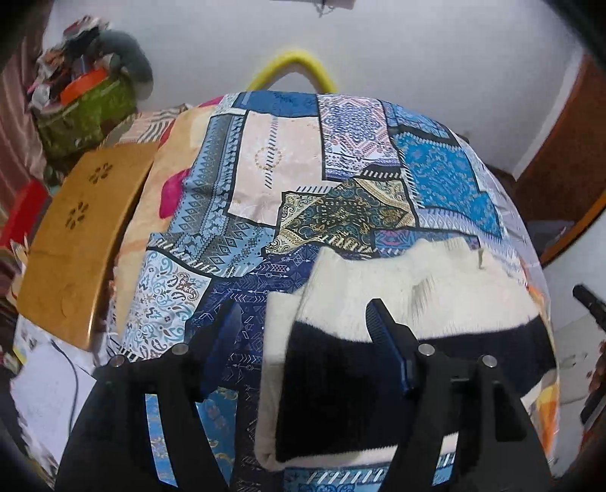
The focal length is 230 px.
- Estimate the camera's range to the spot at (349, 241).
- 30.0 centimetres
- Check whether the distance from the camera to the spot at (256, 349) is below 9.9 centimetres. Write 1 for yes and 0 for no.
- 0
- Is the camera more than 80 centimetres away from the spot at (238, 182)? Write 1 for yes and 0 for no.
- 0
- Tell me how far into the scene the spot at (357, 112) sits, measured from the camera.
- 48.5 centimetres
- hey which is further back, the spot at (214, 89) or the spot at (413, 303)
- the spot at (214, 89)
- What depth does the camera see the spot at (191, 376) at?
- 6.5 centimetres
